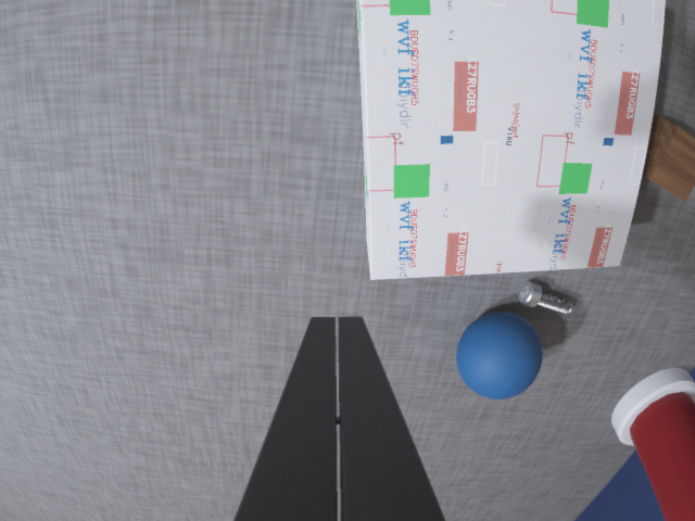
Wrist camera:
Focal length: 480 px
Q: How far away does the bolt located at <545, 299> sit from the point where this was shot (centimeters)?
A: That's 29.0 cm.
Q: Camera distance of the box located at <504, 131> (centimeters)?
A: 20.0 cm from the camera.
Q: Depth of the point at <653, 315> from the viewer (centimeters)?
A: About 31.7 cm from the camera.
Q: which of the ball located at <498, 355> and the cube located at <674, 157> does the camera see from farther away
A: The ball is farther.
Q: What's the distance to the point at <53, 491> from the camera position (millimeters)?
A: Depth: 458 mm.
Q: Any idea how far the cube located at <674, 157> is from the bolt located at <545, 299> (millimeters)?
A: They're about 122 mm apart.
